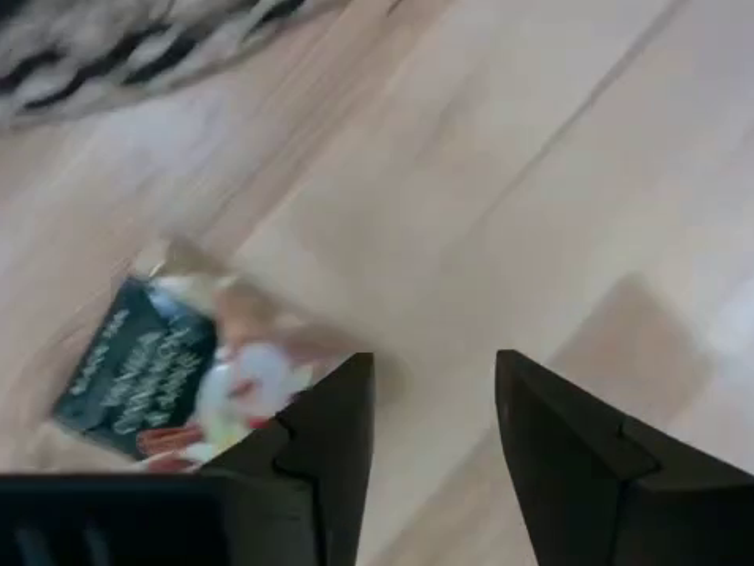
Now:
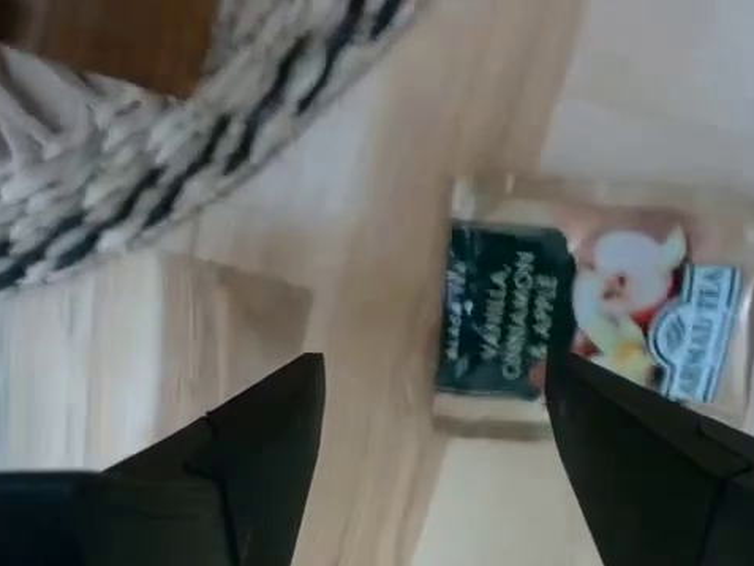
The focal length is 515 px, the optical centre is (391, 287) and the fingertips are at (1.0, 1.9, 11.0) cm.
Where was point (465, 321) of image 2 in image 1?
[101, 364]
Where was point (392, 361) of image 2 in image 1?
[17, 372]
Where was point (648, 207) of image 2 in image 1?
[298, 336]
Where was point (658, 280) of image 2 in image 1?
[278, 399]
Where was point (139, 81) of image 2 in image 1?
out of view
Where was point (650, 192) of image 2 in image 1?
[305, 323]
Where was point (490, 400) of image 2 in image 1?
[92, 444]
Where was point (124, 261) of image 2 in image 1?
out of view
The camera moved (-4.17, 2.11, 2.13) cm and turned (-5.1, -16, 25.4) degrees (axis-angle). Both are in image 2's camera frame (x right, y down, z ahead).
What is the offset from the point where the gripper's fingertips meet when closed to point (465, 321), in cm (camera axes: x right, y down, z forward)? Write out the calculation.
In image 1: (101, 364)
Lens distortion: small
Corrected for the turn = (101, 364) rotated by (5.1, 16, -25.4) degrees = (310, 388)
Parallax in x = 310 - 465 = -155 px
Pixels from centre = 310 - 391 = -81 px
Depth = (focal length * move right - pixels from centre * move ahead) / parallax = (515 * (-4.17) - (-81) * 2.13) / (-155) = (-2147.55 - (-172.53)) / (-155) = -1975.02 / (-155) = 12.7 cm
Right of the camera = (x - centre x) * depth / focal length = (465 - 391) * 12.7 / 515 = 1.8 cm
Down from the camera = (y - centre y) * depth / focal length = (321 - 287) * 12.7 / 515 = 0.8 cm
From the fingertips = (right, down, depth) - fingertips = (1.8, 0.8, 12.7) - (1.0, 1.9, 11.0) = (0.8, -1.1, 1.7) cm
If I closed now, would that point be between the fingertips? no
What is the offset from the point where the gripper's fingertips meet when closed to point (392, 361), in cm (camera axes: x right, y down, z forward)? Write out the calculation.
In image 1: (17, 372)
Lens distortion: small
Corrected for the turn = (17, 372) rotated by (5.1, 16, -25.4) degrees = (254, 420)
Parallax in x = 254 - 392 = -138 px
Pixels from centre = 254 - 391 = -137 px
Depth = (focal length * move right - pixels from centre * move ahead) / parallax = (515 * (-4.17) - (-137) * 2.13) / (-138) = (-2147.55 - (-291.81)) / (-138) = -1855.74 / (-138) = 13.4 cm
Right of the camera = (x - centre x) * depth / focal length = (392 - 391) * 13.4 / 515 = 0.0 cm
Down from the camera = (y - centre y) * depth / focal length = (361 - 287) * 13.4 / 515 = 1.9 cm
From the fingertips = (right, down, depth) - fingertips = (0.0, 1.9, 13.4) - (1.0, 1.9, 11.0) = (-1.0, 0.0, 2.4) cm
If I closed now, would that point be between the fingertips? no
